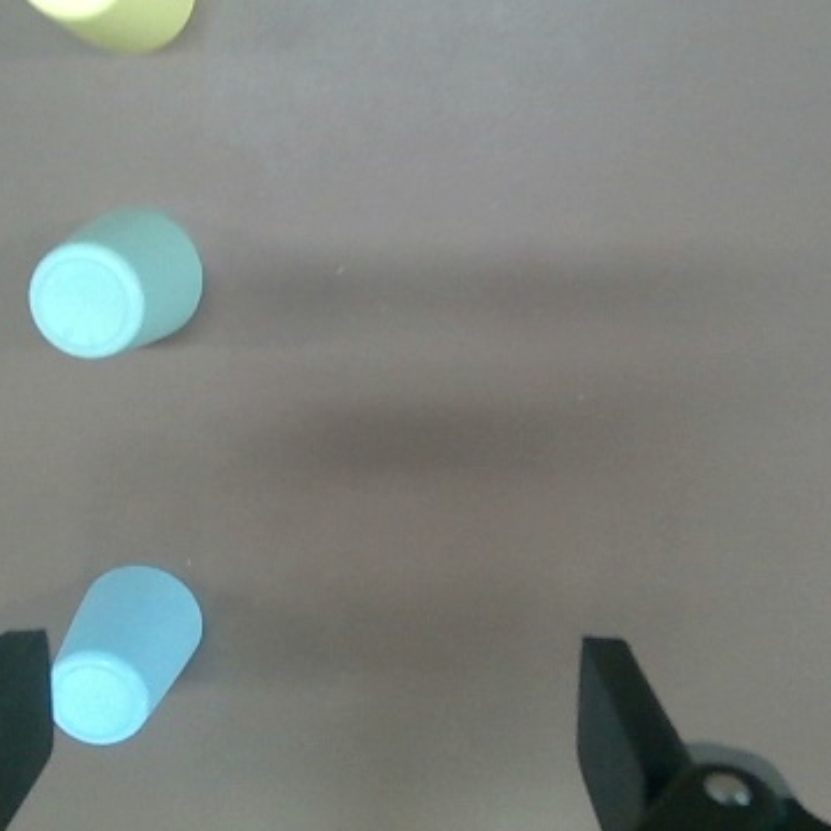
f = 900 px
To be horizontally centred in the photo, the mint cup at (112, 284) would need to move right.
With the camera unmoved, the horizontal direction the blue cup at (124, 653) must move in to be centred is right.
the on-screen vertical direction for getting the mint cup at (112, 284) to the blue cup at (124, 653) is down
